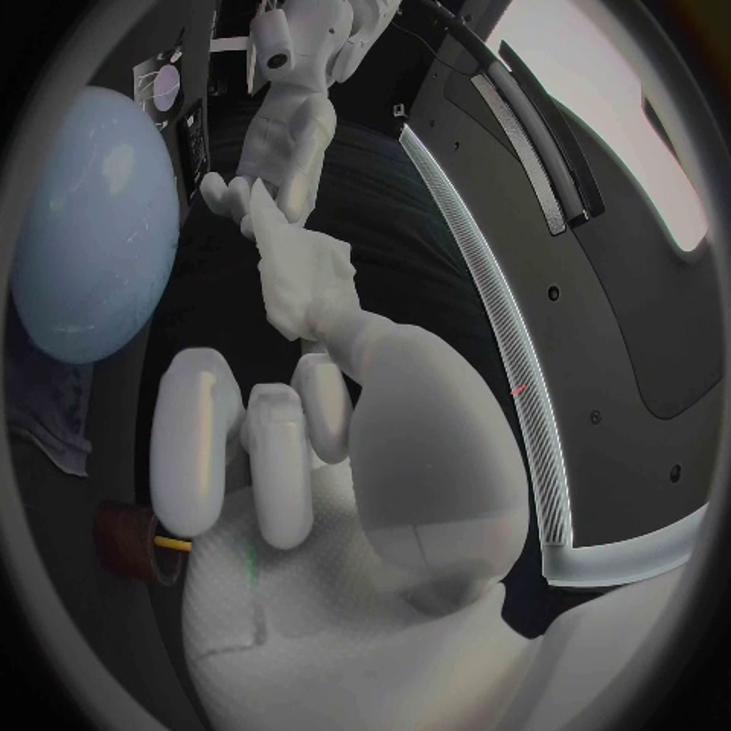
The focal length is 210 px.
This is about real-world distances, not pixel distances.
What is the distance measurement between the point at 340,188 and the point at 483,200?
103.8cm

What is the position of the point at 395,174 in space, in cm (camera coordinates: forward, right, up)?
(137.7, 28.5, 124.1)

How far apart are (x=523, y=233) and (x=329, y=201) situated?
1.19 meters

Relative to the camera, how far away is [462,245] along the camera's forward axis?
1343 mm

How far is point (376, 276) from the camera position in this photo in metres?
0.92

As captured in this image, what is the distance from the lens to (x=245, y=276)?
0.66 m

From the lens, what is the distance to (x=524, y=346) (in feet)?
3.29

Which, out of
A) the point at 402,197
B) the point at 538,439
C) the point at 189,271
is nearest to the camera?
the point at 189,271

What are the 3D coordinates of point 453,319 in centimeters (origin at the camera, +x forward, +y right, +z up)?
(105.4, 51.4, 20.4)

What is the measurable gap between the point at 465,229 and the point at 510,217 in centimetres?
36.6

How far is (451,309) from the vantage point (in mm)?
1072

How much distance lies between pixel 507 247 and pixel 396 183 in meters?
0.89

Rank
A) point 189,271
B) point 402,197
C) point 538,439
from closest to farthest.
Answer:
1. point 189,271
2. point 538,439
3. point 402,197

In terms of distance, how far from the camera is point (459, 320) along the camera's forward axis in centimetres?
107.5

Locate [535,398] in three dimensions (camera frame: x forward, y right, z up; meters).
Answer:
(0.936, 1.025, -0.156)

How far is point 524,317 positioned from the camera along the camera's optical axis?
0.99m

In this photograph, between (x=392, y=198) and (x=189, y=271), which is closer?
(x=189, y=271)

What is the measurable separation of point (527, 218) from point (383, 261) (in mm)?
981

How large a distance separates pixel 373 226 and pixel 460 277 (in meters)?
0.64

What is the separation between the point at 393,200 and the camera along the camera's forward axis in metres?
1.22

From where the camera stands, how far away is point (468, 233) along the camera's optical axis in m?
1.28

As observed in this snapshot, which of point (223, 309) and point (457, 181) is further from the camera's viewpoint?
point (457, 181)

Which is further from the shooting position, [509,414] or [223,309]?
[509,414]
